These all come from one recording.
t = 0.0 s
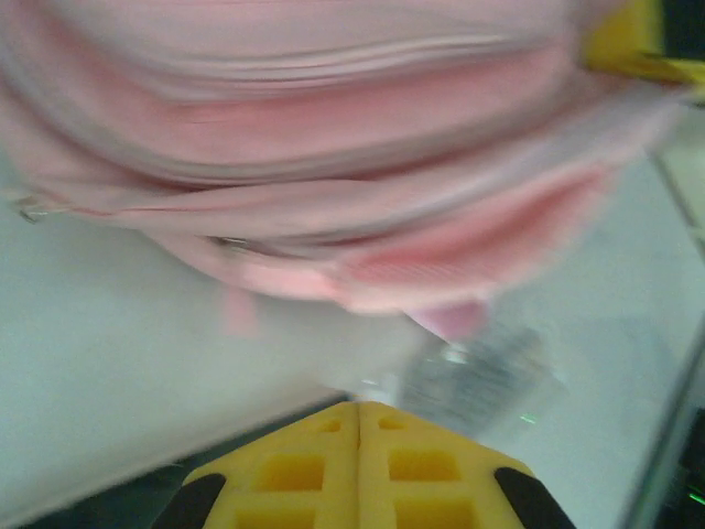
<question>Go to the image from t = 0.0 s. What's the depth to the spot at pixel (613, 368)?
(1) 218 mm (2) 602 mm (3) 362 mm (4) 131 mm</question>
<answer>(3)</answer>
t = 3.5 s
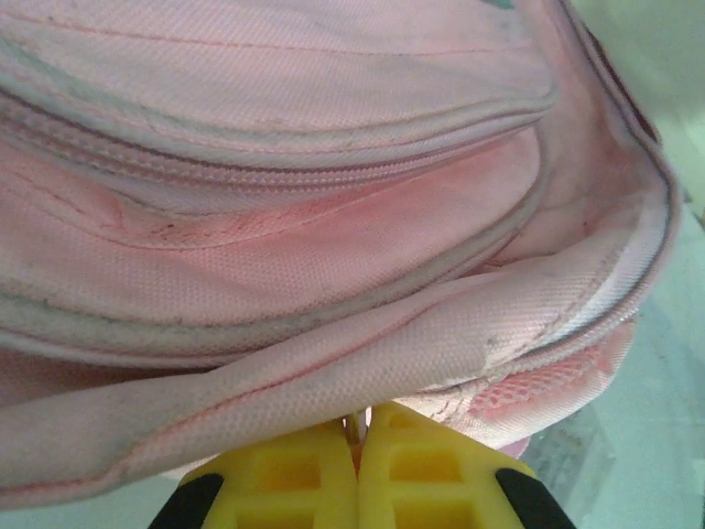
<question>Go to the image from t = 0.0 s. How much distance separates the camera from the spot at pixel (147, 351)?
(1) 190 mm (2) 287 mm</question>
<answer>(1)</answer>
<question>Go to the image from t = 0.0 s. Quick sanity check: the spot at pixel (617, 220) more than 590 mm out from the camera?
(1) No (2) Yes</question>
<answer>(1)</answer>
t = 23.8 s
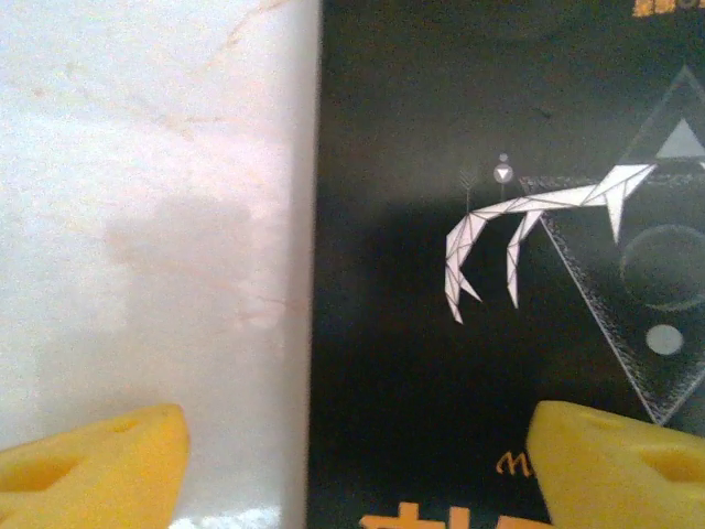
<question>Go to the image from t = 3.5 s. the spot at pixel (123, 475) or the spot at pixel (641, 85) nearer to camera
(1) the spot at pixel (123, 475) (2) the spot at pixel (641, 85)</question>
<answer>(1)</answer>
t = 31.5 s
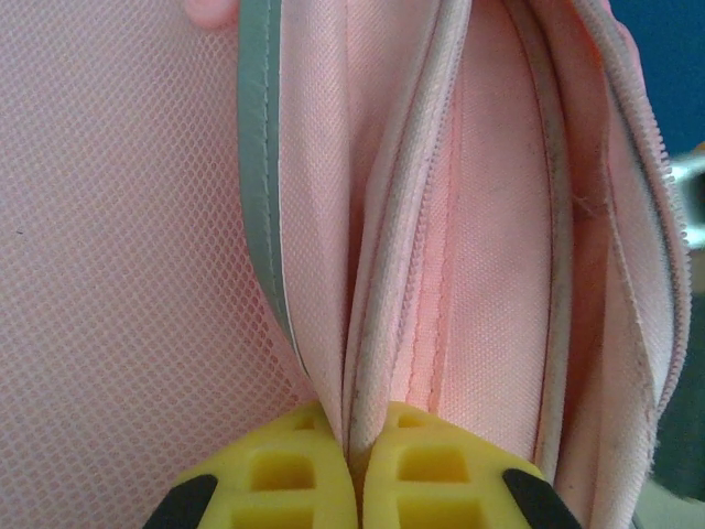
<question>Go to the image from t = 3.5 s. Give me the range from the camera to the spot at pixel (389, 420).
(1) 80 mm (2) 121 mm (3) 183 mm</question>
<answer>(1)</answer>
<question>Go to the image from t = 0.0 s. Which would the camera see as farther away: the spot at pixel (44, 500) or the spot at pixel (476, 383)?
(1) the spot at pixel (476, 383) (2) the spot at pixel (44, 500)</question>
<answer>(1)</answer>
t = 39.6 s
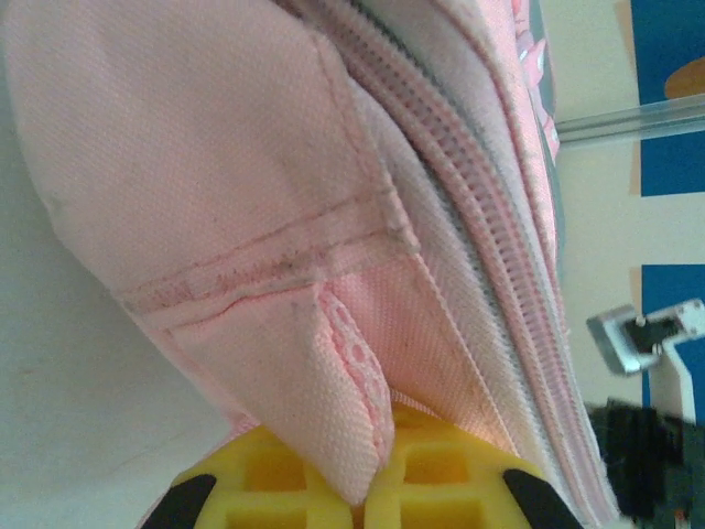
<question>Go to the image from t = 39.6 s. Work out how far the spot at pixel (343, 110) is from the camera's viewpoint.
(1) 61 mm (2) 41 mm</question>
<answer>(1)</answer>
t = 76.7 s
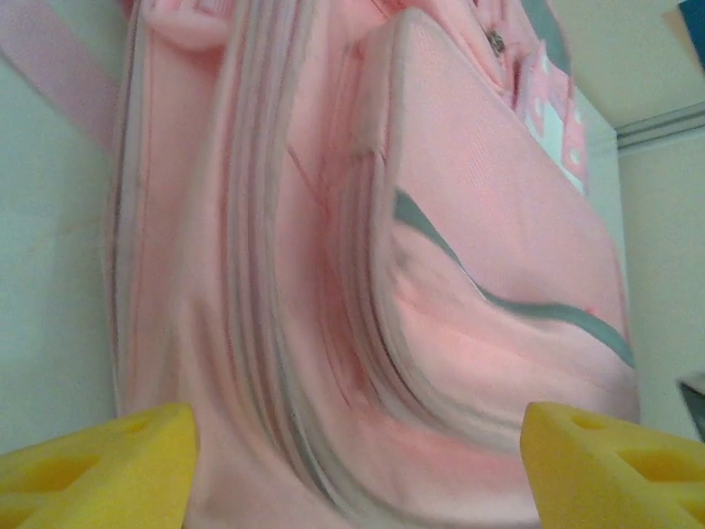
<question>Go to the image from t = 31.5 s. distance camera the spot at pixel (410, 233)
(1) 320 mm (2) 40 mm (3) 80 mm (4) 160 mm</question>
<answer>(3)</answer>
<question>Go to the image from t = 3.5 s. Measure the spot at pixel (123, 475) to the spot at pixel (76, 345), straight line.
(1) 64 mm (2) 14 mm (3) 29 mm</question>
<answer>(3)</answer>
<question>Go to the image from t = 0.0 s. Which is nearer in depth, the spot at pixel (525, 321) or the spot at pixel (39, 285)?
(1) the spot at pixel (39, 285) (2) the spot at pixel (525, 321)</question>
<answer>(1)</answer>
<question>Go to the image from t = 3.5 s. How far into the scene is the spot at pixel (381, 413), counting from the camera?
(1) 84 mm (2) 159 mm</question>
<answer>(1)</answer>
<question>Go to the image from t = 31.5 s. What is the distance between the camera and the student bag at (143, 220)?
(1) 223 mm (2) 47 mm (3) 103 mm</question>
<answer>(3)</answer>
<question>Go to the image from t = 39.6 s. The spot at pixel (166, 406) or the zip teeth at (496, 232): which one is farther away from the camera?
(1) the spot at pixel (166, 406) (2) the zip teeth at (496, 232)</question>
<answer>(1)</answer>
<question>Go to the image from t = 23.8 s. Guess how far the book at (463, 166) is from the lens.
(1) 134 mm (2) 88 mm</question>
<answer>(2)</answer>
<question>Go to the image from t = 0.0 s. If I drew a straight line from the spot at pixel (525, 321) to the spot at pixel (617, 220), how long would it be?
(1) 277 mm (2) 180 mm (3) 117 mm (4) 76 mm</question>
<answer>(2)</answer>
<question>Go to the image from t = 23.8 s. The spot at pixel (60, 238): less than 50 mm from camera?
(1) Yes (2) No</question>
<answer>(2)</answer>
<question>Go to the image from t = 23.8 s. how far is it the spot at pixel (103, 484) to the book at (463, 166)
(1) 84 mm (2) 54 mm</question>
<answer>(1)</answer>
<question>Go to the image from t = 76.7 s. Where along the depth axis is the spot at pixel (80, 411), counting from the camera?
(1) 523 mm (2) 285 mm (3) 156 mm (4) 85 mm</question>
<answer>(3)</answer>
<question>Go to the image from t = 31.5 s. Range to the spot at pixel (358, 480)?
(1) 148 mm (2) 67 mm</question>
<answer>(2)</answer>
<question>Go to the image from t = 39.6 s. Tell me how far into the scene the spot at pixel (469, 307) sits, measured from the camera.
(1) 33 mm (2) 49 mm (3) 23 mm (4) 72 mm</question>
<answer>(4)</answer>
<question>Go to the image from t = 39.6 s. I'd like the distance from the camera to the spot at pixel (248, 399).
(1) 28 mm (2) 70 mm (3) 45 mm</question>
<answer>(2)</answer>
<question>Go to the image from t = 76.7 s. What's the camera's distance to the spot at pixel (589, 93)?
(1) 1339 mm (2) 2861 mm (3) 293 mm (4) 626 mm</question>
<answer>(4)</answer>
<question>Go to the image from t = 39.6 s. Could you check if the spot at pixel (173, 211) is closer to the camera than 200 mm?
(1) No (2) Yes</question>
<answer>(2)</answer>
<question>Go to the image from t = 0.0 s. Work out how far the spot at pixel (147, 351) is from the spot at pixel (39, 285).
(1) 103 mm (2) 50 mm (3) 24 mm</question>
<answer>(2)</answer>
